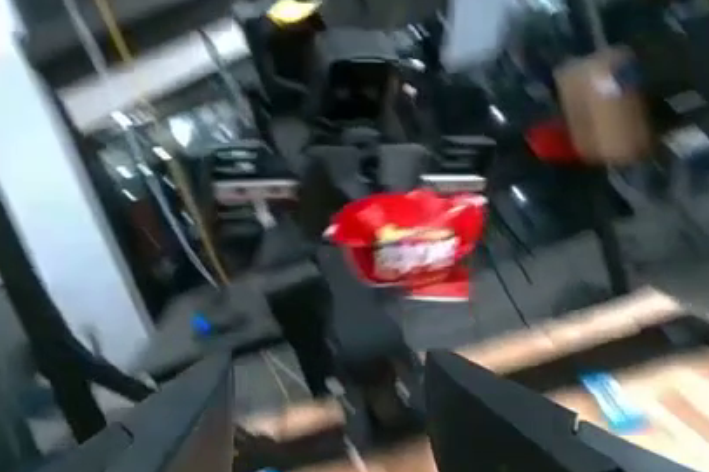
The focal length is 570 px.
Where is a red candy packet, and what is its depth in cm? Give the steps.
Location: (406, 234)
Endpoints: (399, 286), (408, 193)
Apparent size = √((408 − 399)² + (286 − 193)²) = 93 px
Actual size ≈ 4.7 cm
Distance from the camera = focal length × actual size / apparent size = 570 × 4.7 / 93 = 28.8 cm
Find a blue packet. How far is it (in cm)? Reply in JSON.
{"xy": [627, 422], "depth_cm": 56.2}
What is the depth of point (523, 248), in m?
3.600
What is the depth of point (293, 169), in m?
0.334
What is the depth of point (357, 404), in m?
0.712
